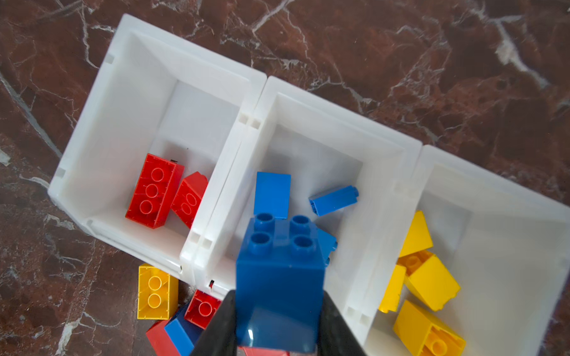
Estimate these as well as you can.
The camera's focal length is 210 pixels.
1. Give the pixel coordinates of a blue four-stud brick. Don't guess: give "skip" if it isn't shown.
(278,275)
